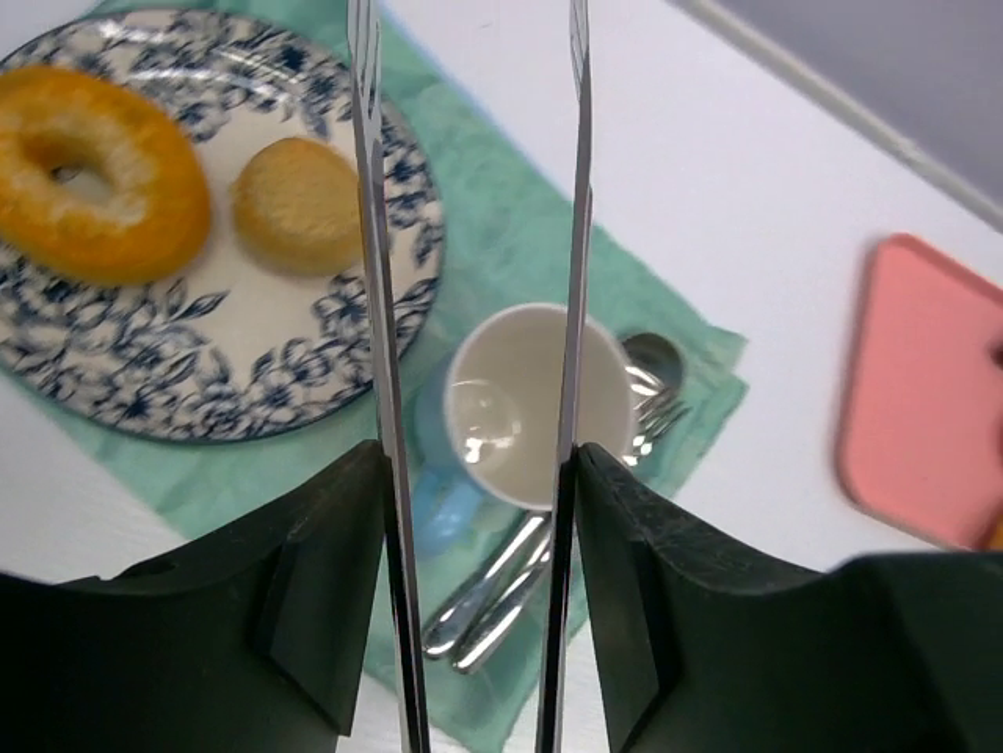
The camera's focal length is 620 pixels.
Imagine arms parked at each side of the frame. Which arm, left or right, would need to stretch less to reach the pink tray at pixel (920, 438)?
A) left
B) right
B)
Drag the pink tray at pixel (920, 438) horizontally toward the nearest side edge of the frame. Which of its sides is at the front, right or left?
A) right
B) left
A)
